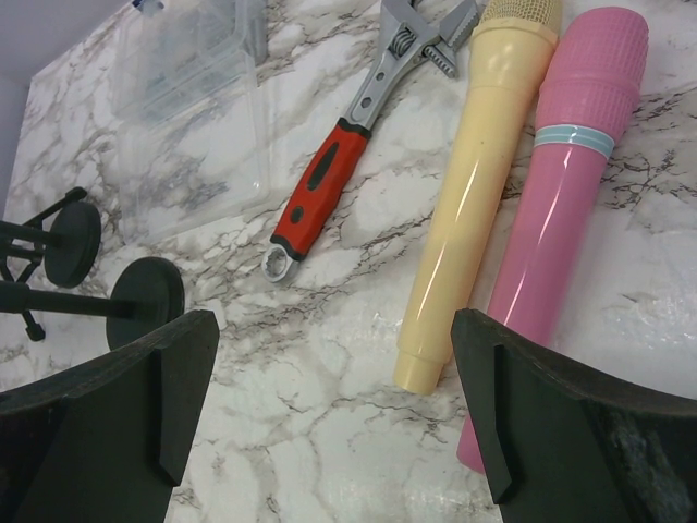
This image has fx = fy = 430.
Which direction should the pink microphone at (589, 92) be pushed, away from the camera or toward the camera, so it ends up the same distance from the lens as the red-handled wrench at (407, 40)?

Away from the camera.

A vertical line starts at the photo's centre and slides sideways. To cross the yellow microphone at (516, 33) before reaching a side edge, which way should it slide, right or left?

Right.

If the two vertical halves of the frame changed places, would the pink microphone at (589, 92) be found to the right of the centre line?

No.

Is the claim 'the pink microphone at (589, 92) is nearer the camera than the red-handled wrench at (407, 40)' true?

Yes.

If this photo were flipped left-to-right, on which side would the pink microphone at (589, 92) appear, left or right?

Left.

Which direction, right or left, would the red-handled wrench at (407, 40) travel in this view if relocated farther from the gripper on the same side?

Right.

